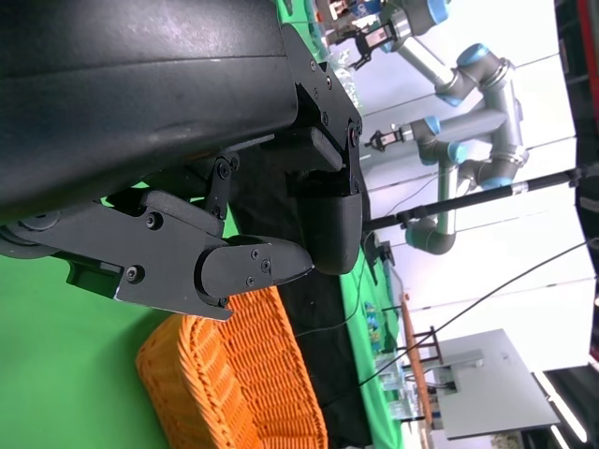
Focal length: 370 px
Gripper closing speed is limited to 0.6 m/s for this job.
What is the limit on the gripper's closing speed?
0.6 m/s
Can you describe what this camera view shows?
A black robotic gripper fills the upper left, above a green surface with an orange woven basket on it. The view is tilted, and in the background there are grey robot arms with blue joint caps against a white wall. More green-covered tables and a grey panel can be seen farther away.
In this image, is the surface at (290, 272) over 0.7 ft away from the camera? Write 1 for yes and 0 for no.
0
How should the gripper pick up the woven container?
Pinch its rim gently and lift it level.
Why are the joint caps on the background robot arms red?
They aren't red; they're blue.
